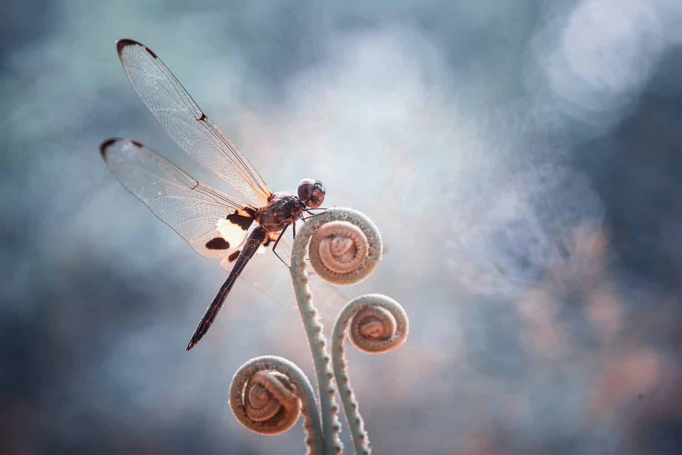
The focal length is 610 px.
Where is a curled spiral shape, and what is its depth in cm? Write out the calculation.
Location: (344, 247)
Endpoints: (340, 210), (348, 284)
Size in the image = √((348 - 340)² + (284 - 210)²) = 74 px
Physical size ≈ 1.2 cm
Depth = focal length × physical size / size in the image = 610 × 1.2 / 74 = 9.9 cm
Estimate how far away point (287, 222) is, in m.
0.130
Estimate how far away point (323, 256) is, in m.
0.099
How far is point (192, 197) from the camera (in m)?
0.130
